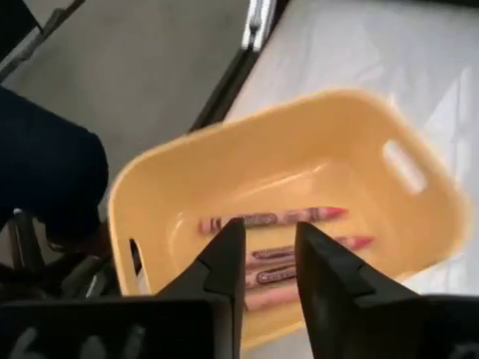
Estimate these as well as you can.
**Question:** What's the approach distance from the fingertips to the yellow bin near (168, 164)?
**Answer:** 7.2 cm

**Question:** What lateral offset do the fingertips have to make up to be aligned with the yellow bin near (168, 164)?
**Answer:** left: 4.9 cm

